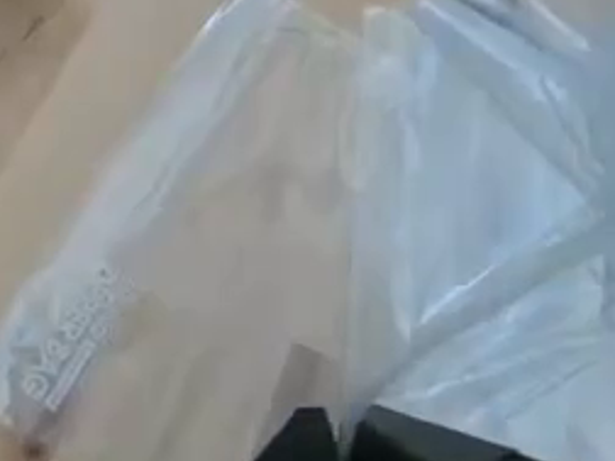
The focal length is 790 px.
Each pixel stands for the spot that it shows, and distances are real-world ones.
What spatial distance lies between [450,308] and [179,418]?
0.299 ft

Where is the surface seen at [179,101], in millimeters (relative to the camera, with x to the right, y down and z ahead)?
(-38, -37, 233)

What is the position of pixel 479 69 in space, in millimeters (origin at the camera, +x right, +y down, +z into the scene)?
(58, -54, 280)

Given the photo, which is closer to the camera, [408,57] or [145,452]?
[145,452]

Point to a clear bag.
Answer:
[523, 274]

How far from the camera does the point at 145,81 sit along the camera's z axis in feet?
0.76

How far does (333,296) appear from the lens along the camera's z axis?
225 millimetres

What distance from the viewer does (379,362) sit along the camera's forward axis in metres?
0.23

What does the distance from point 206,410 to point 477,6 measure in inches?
7.06

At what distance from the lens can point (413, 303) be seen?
236 mm

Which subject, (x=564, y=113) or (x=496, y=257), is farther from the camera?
(x=564, y=113)

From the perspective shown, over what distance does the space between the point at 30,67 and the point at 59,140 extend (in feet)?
0.08

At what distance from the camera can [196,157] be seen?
0.746 feet

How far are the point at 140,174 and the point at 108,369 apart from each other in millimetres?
56

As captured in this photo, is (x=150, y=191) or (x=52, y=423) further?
(x=150, y=191)

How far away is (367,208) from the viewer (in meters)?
0.24

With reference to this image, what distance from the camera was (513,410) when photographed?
0.24 m

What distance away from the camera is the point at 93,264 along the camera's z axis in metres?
0.20
